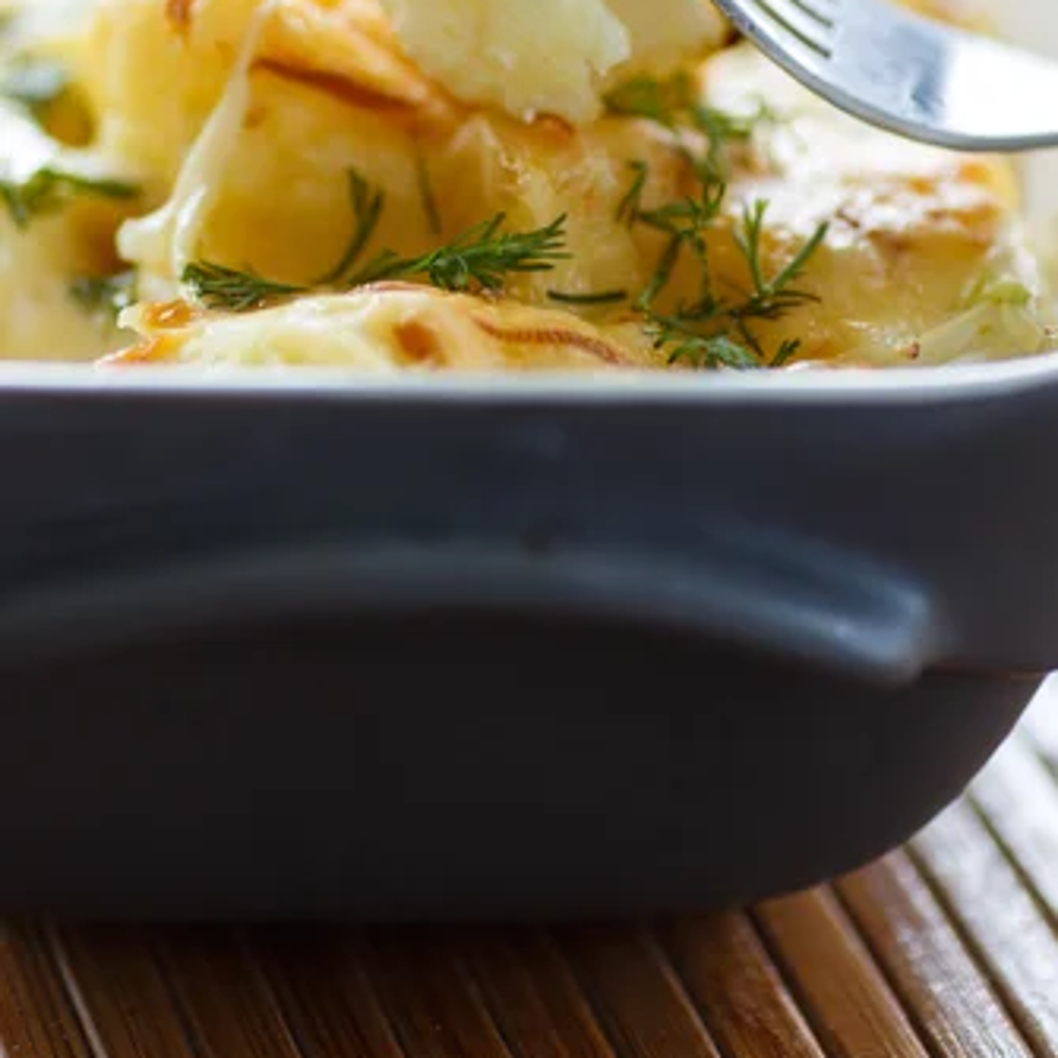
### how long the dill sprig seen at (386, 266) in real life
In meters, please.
0.030

